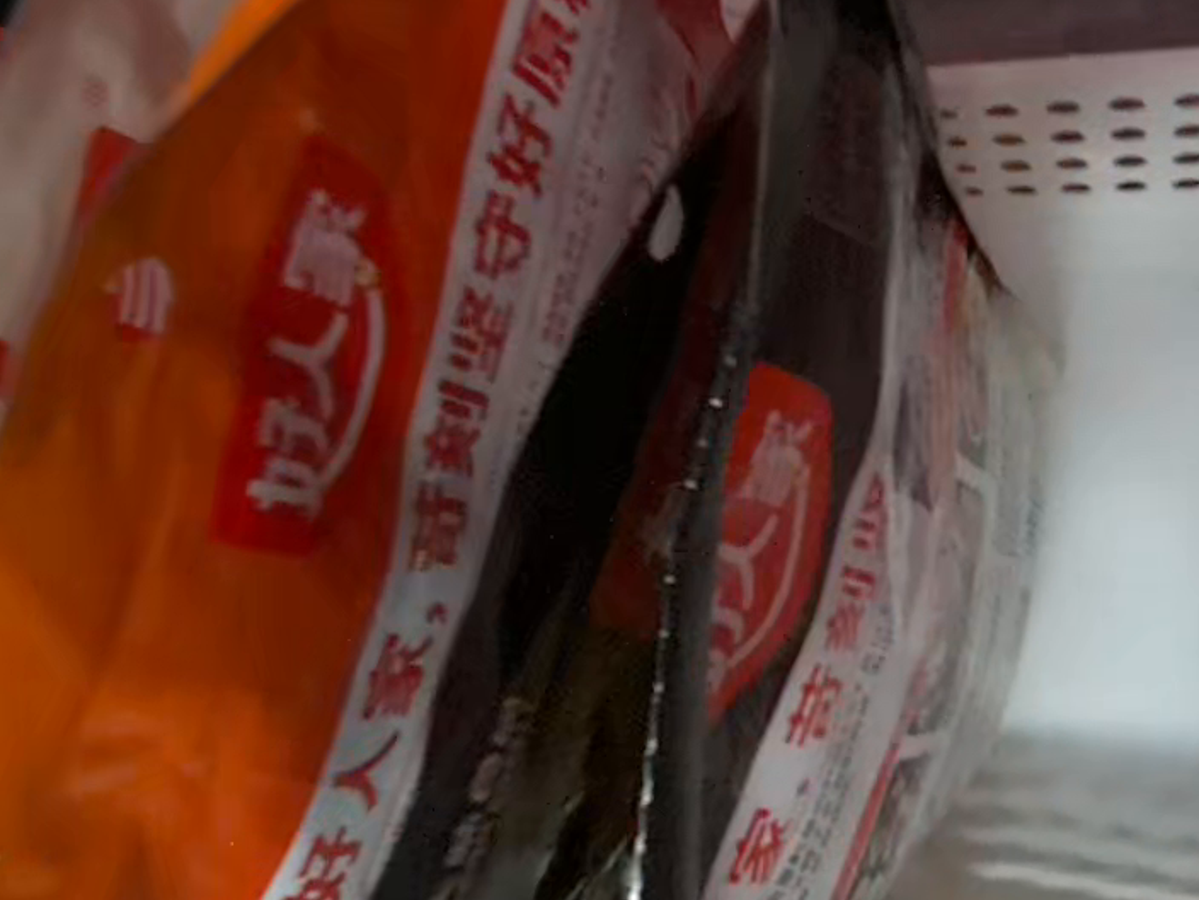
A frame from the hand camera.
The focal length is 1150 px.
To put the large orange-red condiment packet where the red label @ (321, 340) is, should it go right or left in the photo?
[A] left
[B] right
[B]
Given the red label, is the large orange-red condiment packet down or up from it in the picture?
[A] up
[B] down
[B]
